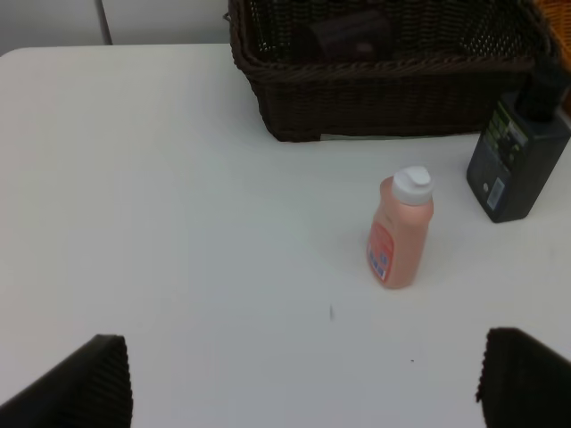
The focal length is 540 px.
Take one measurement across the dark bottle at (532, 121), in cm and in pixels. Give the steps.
Actual size: about 14.1 cm
Edges: (485, 211), (561, 68)
Size in pixels = sqrt((561 - 485)^2 + (211 - 68)^2) = 162 px
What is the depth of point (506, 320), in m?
0.428
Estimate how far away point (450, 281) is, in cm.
45.2
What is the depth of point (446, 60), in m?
0.475
